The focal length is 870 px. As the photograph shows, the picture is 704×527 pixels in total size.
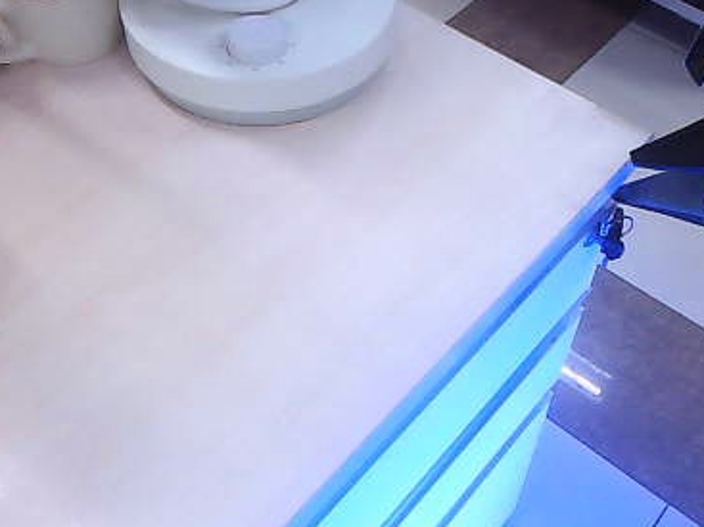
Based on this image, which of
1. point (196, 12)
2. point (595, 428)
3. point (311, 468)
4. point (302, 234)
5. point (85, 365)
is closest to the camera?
point (311, 468)

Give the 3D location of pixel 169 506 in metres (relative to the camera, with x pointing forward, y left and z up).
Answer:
(0.462, 0.094, -0.126)

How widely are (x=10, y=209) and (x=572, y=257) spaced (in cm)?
38.8

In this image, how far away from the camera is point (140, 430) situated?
48.9 cm

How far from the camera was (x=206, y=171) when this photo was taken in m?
0.605

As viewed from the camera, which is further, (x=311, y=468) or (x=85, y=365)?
(x=85, y=365)

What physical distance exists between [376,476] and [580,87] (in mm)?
1417

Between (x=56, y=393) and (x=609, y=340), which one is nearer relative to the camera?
(x=56, y=393)

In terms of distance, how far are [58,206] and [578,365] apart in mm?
1009

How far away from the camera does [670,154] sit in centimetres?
55.8

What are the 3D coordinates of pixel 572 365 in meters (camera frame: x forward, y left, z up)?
(1.401, -0.358, -0.165)

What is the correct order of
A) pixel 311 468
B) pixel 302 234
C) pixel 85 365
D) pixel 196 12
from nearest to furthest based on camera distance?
pixel 311 468, pixel 85 365, pixel 302 234, pixel 196 12

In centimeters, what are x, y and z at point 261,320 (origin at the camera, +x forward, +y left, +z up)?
(53.1, 5.4, -3.5)

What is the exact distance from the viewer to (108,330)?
528 mm

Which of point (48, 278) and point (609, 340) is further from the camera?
point (609, 340)

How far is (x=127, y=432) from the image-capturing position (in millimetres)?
488

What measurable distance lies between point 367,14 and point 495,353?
26.3cm

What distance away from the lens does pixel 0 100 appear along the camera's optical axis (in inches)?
25.46

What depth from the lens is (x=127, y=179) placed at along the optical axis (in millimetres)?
601

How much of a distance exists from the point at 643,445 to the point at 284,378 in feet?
3.175

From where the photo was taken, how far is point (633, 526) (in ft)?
4.081

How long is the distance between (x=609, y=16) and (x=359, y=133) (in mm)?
1492

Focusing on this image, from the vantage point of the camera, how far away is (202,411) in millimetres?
495
